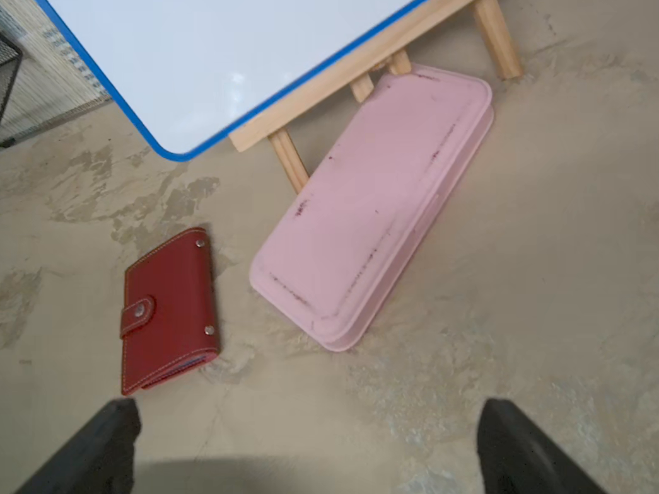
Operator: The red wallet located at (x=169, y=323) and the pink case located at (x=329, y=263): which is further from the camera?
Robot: Between the pink case located at (x=329, y=263) and the red wallet located at (x=169, y=323), the one that lies farther from the camera is the red wallet.
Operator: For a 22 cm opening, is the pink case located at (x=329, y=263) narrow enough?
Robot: Yes
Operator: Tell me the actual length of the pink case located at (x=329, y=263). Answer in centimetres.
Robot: The longest side of the pink case located at (x=329, y=263) is approximately 19.9 cm.
